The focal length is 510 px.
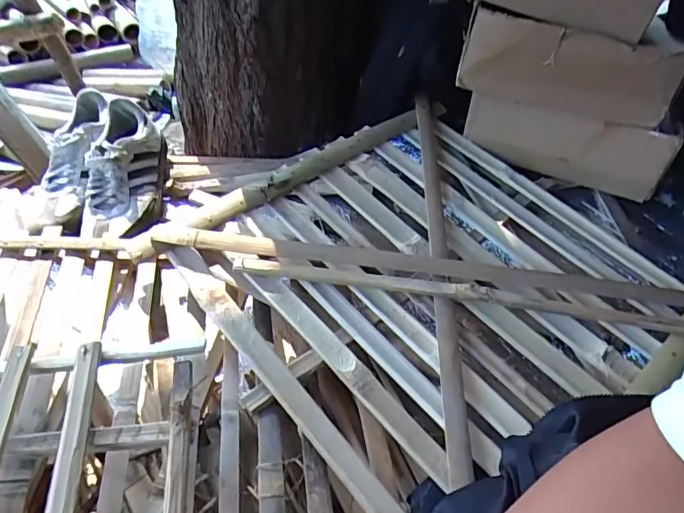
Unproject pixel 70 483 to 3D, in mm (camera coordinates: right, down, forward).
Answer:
(-186, 156, 352)

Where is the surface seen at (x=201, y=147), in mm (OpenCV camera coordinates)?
(-245, -191, 896)

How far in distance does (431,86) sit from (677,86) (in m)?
0.368

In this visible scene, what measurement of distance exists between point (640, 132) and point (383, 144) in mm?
340

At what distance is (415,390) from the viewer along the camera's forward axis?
0.501 metres

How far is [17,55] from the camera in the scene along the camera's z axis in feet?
7.496

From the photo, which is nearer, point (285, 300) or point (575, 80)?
point (285, 300)

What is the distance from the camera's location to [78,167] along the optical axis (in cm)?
75.8

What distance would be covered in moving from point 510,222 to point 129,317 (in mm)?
509

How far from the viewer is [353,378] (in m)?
0.491

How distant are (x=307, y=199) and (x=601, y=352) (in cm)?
37.7

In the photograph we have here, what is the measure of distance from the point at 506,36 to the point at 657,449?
0.537 meters

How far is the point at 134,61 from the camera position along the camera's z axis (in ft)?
8.563

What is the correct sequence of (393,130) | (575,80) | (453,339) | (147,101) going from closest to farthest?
1. (453,339)
2. (575,80)
3. (393,130)
4. (147,101)

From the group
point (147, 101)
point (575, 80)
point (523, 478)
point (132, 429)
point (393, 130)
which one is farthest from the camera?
point (147, 101)

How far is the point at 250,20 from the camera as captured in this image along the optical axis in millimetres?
668

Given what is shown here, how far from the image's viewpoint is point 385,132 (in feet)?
2.499

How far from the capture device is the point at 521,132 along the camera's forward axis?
0.726m

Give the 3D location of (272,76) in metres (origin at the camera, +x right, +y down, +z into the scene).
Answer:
(-0.115, -0.300, 0.853)

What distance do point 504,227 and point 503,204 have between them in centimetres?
4.6

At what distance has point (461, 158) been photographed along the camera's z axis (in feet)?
2.381

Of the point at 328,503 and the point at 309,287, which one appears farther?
the point at 309,287

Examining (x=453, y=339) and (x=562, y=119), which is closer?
(x=453, y=339)
